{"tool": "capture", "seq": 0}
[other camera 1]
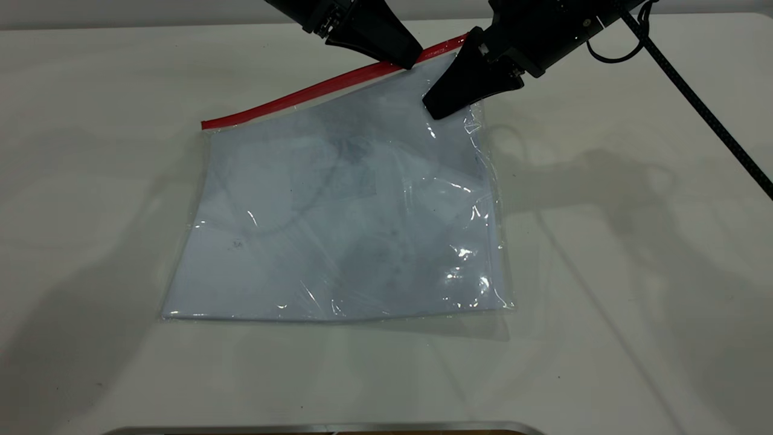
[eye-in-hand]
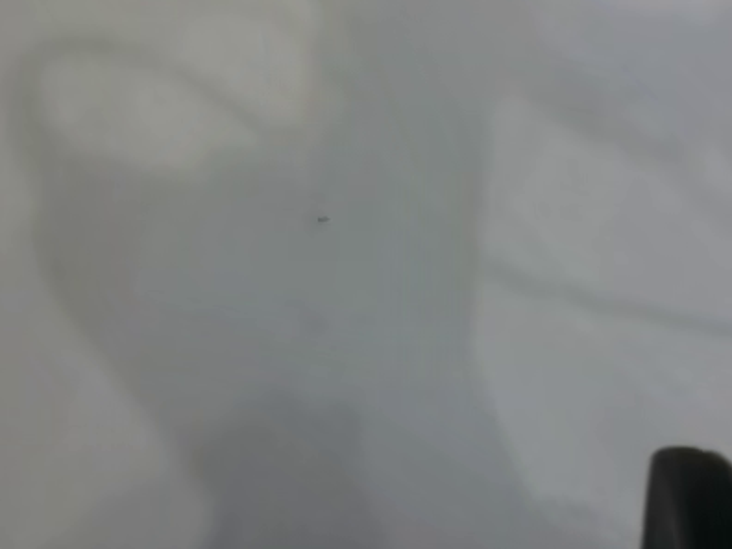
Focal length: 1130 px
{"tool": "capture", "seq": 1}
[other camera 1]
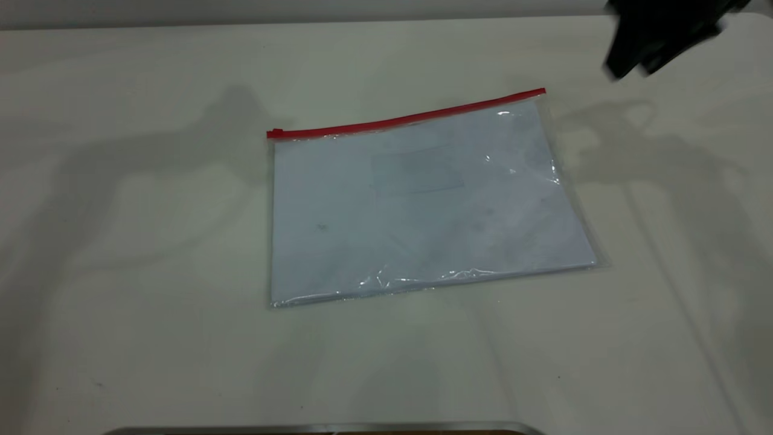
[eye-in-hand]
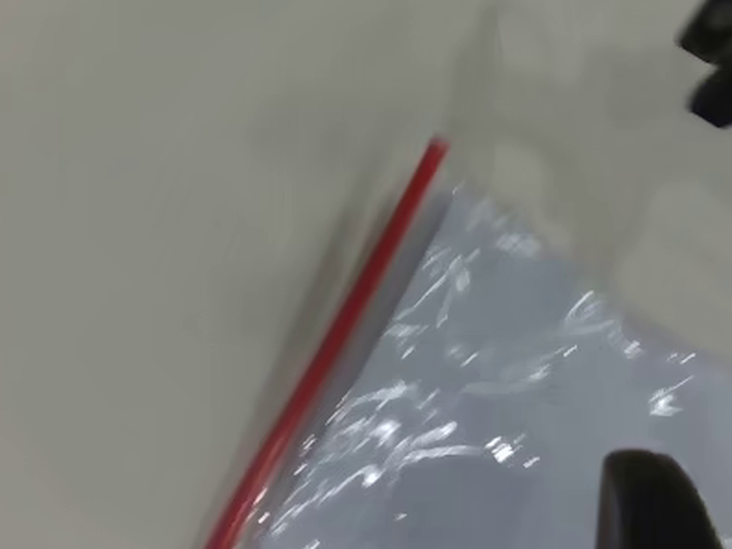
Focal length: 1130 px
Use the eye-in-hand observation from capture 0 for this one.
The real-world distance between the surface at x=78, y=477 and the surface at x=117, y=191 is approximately 7 cm.
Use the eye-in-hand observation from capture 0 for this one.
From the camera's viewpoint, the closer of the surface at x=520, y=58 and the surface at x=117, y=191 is the surface at x=117, y=191.
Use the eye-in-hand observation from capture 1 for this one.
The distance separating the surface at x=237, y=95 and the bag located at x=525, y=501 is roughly 23 cm.
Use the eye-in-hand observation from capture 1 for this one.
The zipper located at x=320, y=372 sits 49 cm from the camera.
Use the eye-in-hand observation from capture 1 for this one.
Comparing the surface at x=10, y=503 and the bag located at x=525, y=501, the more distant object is the bag located at x=525, y=501.
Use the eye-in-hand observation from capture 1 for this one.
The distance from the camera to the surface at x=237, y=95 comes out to 54 cm.
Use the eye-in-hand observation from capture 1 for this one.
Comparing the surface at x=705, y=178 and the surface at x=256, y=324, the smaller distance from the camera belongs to the surface at x=256, y=324.
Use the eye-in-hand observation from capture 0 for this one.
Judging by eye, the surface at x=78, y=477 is 24 cm from the camera.
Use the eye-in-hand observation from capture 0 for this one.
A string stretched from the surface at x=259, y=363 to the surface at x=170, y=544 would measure 5 cm.
